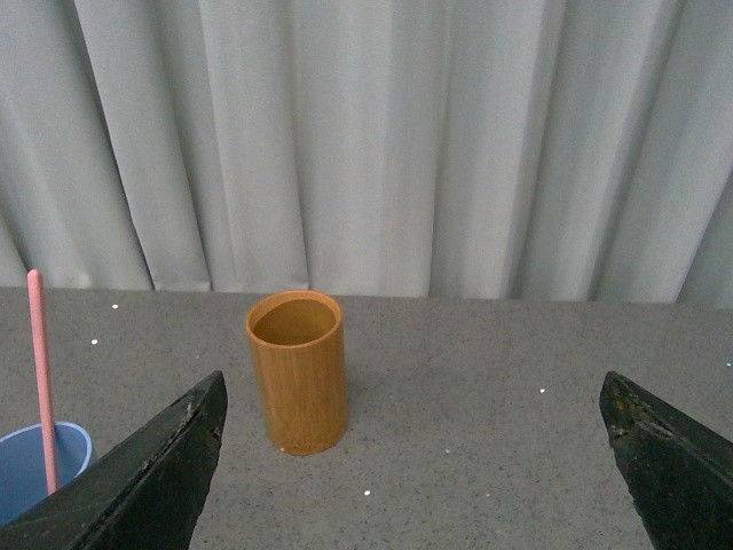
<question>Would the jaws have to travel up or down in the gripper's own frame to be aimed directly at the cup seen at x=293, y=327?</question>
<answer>Move down.</answer>
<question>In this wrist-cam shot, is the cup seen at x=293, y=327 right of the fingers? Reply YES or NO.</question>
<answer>NO.</answer>
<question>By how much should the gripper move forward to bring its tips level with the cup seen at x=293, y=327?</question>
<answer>About 0.274 m, forward only.</answer>
